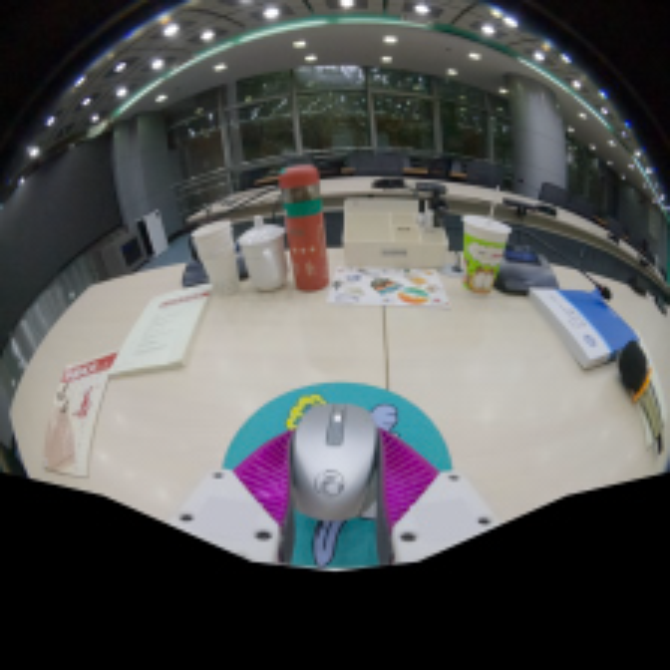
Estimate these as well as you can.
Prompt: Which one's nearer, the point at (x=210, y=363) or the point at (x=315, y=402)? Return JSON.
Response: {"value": "point at (x=315, y=402)"}

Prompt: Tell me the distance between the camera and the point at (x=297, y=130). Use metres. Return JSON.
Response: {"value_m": 3.649}

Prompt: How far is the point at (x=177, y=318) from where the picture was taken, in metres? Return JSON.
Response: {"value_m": 0.432}

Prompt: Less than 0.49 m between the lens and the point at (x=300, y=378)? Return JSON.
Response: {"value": true}

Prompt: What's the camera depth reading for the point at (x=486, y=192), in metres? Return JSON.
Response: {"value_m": 1.529}

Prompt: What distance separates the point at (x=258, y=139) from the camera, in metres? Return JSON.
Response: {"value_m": 3.731}

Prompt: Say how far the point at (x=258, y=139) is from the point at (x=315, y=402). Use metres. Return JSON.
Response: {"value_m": 5.289}

